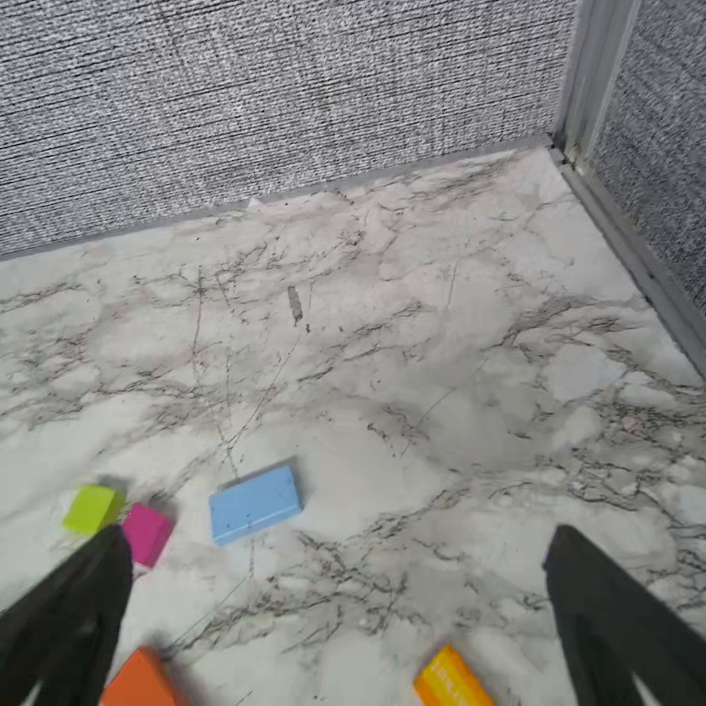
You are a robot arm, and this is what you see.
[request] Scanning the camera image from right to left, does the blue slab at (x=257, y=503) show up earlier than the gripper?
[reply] no
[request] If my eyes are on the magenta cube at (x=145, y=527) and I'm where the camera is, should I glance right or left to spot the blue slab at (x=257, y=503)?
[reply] right
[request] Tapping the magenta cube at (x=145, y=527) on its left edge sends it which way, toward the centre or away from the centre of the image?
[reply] toward the centre
